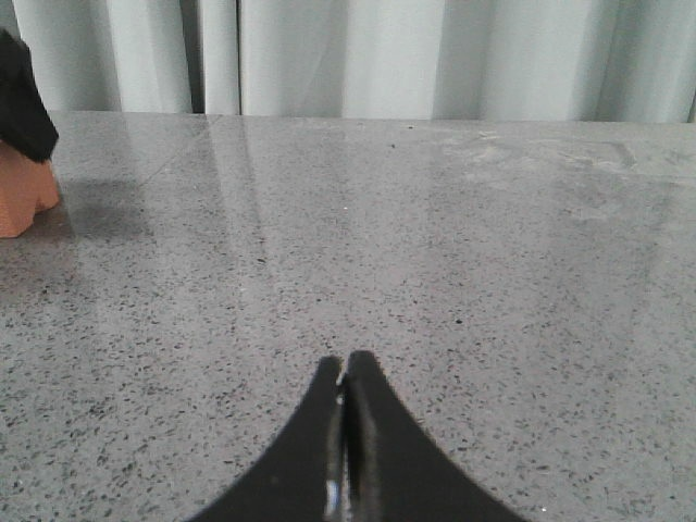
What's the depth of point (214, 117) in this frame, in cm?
Somewhere near 64.0 cm.
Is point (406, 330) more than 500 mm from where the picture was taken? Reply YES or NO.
NO
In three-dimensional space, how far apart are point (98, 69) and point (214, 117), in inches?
Approximately 6.8 in.
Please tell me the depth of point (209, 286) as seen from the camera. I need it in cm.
It's roughly 30.2 cm from the lens.
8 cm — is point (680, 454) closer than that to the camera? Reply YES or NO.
NO
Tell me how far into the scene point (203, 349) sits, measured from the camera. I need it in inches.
It's about 9.9 in away.
